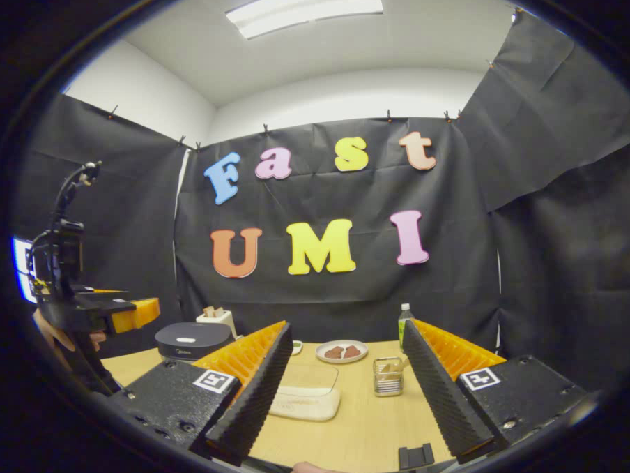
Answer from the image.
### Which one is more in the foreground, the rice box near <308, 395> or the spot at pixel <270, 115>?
The rice box near <308, 395>

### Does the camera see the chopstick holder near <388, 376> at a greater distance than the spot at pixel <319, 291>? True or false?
False

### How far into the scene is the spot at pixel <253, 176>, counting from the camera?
130.7 cm

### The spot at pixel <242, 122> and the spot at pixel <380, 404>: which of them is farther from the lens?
The spot at pixel <242, 122>

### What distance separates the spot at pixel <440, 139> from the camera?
110.5 cm

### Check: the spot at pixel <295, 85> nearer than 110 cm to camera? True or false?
False

